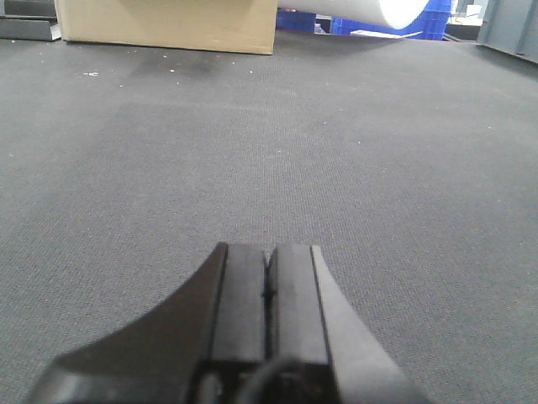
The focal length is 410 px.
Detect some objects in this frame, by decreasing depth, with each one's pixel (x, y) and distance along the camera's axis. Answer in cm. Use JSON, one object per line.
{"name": "blue plastic crate", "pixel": [431, 23], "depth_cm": 152.6}
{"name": "blue plastic crate", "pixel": [286, 20], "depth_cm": 133.7}
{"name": "brown cardboard box", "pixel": [246, 26], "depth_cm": 93.7}

